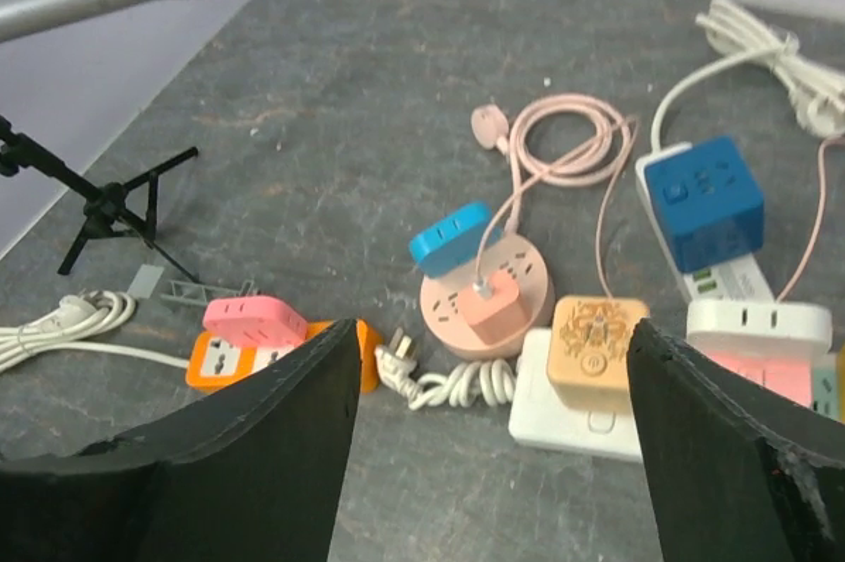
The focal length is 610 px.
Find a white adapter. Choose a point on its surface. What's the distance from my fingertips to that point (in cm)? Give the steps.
Where the fingertips would meet: at (493, 330), depth ≈ 15.0 cm
White adapter: at (734, 326), depth ≈ 28.2 cm
Forward = object depth - fingertip depth = 28.2 - 15.0 = 13.2 cm
Right of the fingertips ≈ 11.0 cm
Down from the fingertips ≈ 1.3 cm
Distance = √(forward² + right² + down²) = √(13.2² + 11.0² + 1.3²) = 17.2 cm
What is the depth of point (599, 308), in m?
0.363
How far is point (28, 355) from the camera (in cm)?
57.5
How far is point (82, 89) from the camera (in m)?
0.742
